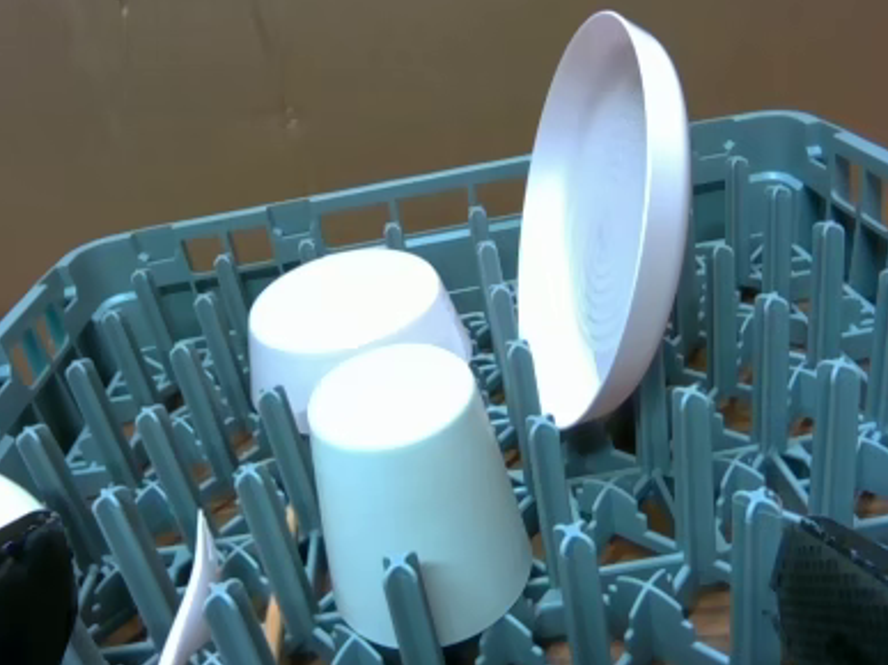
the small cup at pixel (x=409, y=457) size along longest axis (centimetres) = 10.1
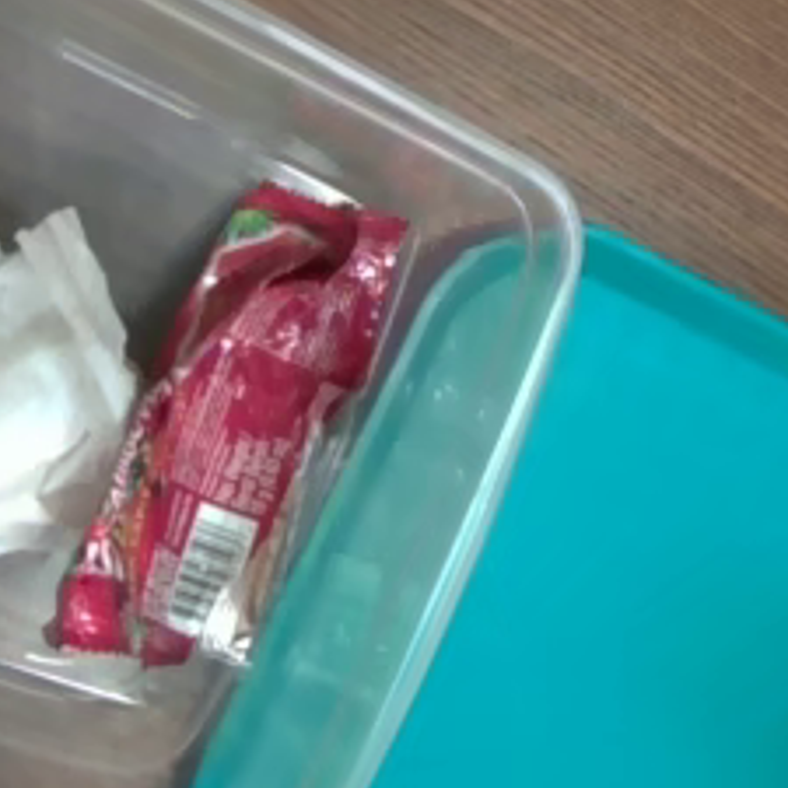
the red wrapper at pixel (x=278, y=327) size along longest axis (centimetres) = 12.6
